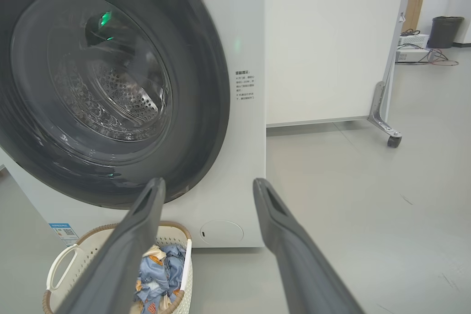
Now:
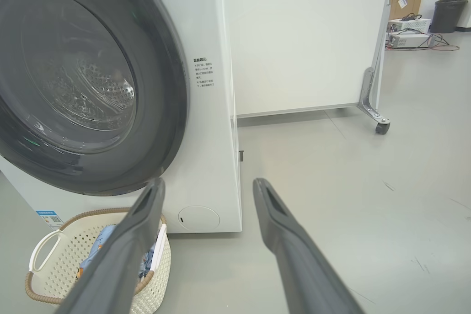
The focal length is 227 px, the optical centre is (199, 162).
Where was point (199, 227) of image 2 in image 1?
[220, 242]
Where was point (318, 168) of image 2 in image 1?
[334, 181]
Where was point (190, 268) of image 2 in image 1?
[212, 285]
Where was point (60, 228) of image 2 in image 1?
[77, 243]
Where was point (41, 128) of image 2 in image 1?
[65, 139]
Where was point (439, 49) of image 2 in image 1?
[439, 64]
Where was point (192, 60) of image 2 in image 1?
[233, 73]
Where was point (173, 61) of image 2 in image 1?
[218, 73]
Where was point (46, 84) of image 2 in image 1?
[72, 92]
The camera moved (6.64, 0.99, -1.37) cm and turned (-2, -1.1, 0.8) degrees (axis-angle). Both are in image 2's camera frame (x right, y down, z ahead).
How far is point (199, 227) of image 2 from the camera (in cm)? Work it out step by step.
In image 1: (220, 242)
Lens distortion: small
With the camera's turn undone = (220, 242) rotated by (2, 1.1, -0.8) degrees = (225, 233)
Disparity in x = 225 - 199 = 26 px
Pixels from centre = 225 - 199 = 26 px
Depth = (focal length · move right - pixels from centre · move ahead) / disparity = (227 · 6.64 - 26 · (-1.37)) / 26 = (1507.28 - (-35.62)) / 26 = 1542.9 / 26 = 59.3 cm
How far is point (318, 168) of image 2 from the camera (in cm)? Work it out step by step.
In image 1: (334, 181)
Lens distortion: small
With the camera's turn undone = (334, 181) rotated by (2, 1.1, -0.8) degrees = (340, 171)
Disparity in x = 340 - 318 = 22 px
Pixels from centre = 340 - 199 = 141 px
Depth = (focal length · move right - pixels from centre · move ahead) / disparity = (227 · 6.64 - 141 · (-1.37)) / 22 = (1507.28 - (-193.17)) / 22 = 1700.45 / 22 = 77.3 cm
